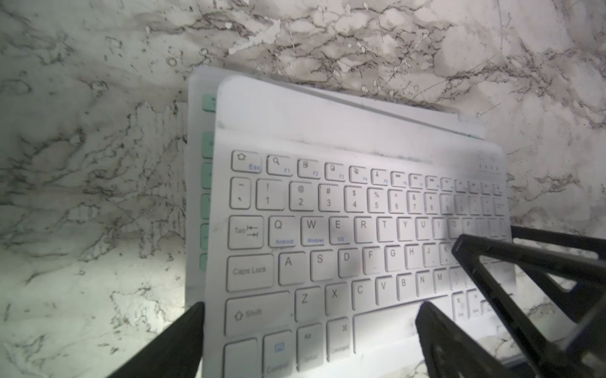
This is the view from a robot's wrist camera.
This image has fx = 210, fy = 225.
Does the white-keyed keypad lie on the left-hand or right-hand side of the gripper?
right
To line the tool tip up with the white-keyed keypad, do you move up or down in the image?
up
